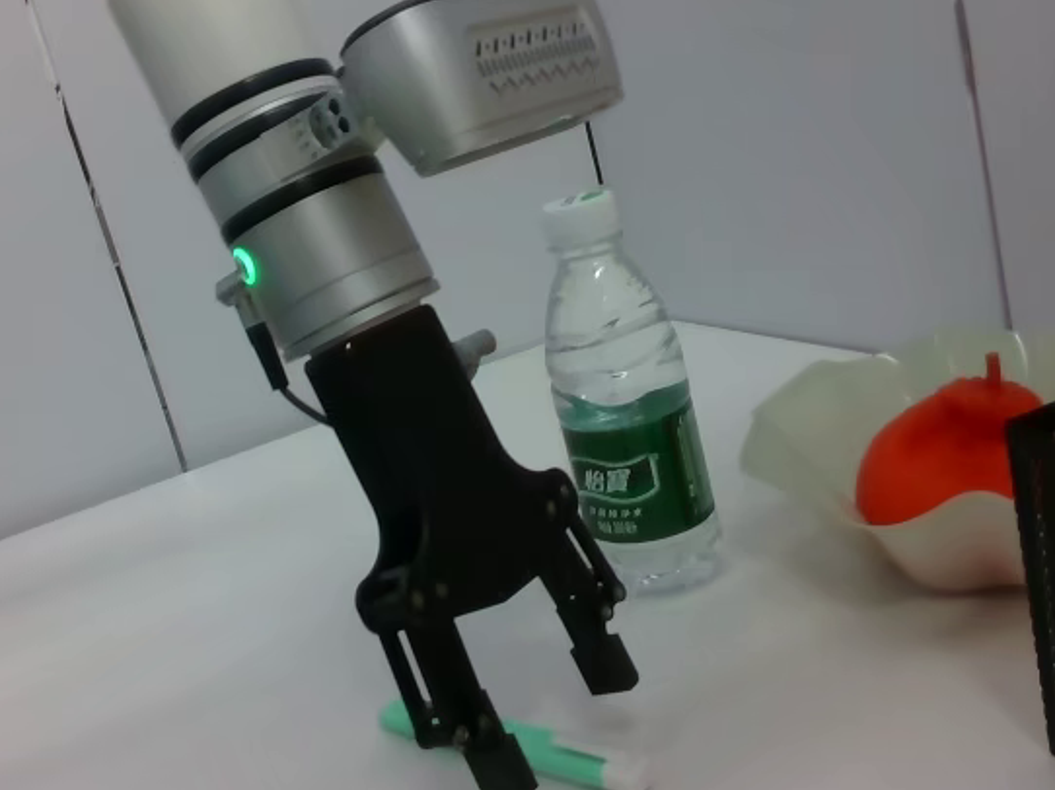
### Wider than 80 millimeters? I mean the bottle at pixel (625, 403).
No

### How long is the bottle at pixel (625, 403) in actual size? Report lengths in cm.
18.0

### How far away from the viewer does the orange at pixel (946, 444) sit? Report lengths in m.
0.467

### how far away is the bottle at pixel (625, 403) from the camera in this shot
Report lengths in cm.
50.1

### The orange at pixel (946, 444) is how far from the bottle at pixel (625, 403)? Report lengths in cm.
12.6

